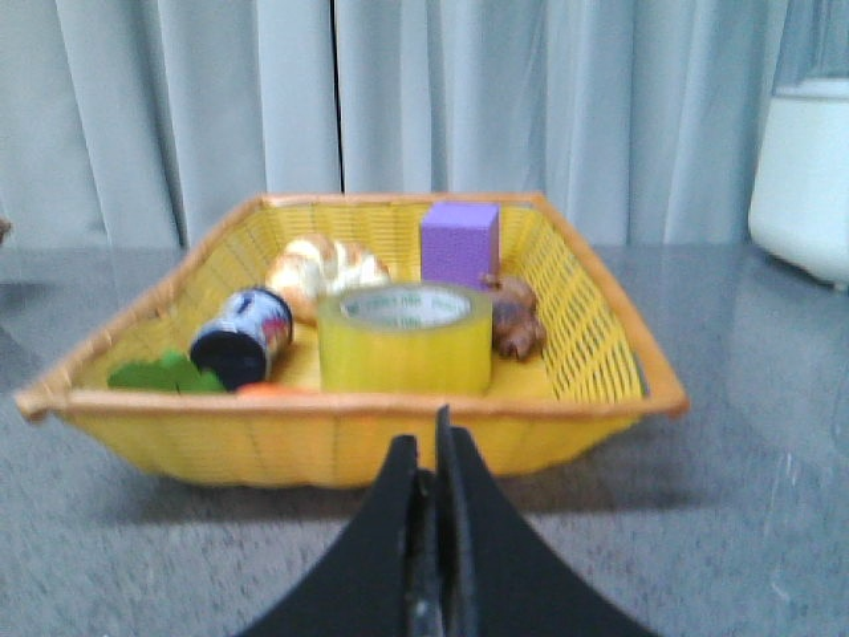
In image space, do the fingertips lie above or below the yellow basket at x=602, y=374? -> Below.
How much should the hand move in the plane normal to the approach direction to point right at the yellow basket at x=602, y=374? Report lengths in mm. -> Right by 92 mm, down by 87 mm.
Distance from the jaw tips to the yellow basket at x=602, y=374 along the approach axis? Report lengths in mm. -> 215 mm.
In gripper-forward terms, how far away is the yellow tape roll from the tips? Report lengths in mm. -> 232 mm.
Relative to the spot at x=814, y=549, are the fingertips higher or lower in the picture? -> Higher.
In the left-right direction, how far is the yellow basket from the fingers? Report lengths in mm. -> Right by 92 mm.
